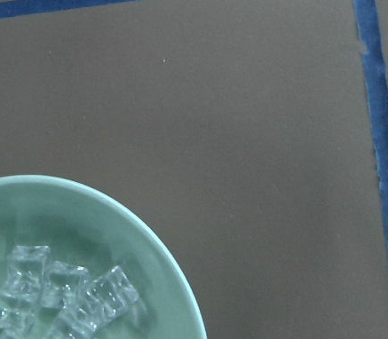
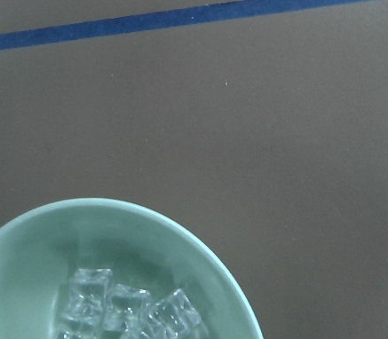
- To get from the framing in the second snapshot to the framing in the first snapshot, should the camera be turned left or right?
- right
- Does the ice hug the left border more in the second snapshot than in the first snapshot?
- no
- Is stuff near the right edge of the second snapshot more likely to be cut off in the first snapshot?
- no
